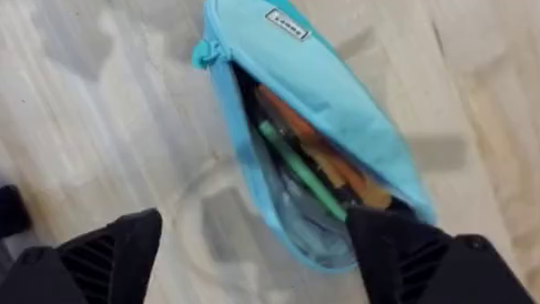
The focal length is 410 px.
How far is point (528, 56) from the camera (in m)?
0.323
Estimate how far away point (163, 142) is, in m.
0.373
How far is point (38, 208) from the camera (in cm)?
40.0
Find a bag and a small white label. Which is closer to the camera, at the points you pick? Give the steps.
Bag: pixel (261, 48), depth ≈ 26.9 cm
Small white label: pixel (275, 16), depth ≈ 30.1 cm
Comparison: 26.9 < 30.1
Closer: bag
